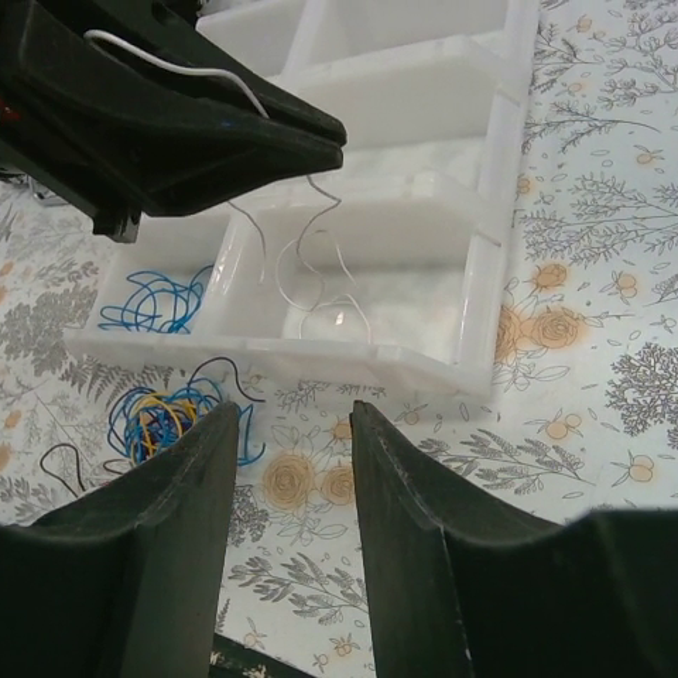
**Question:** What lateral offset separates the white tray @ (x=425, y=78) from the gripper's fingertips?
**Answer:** right 0.093 metres

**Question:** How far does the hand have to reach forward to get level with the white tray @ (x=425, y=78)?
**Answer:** about 0.329 metres

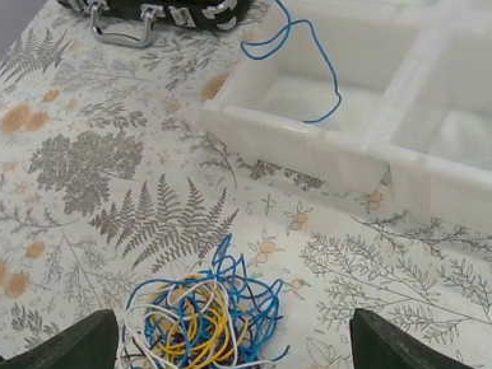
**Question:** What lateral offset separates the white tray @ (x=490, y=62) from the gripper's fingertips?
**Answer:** right 0.177 metres

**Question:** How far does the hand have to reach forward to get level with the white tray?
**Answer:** about 0.248 metres

